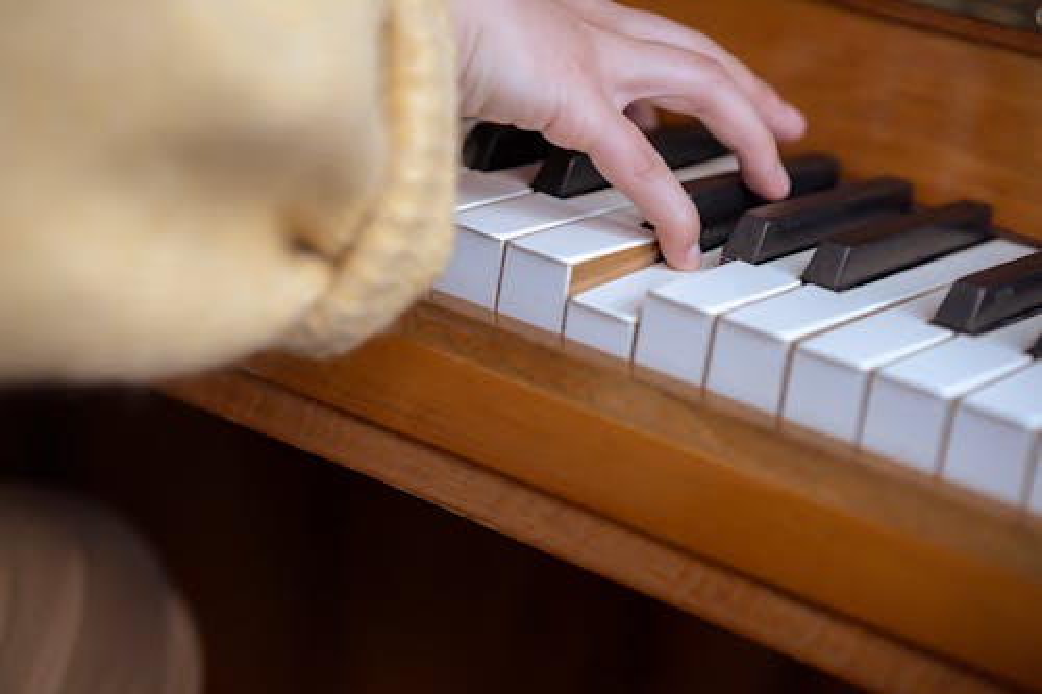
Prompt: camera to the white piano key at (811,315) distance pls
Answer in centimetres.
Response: 73.3 cm

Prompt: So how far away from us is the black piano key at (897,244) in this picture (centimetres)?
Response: 79.2 cm

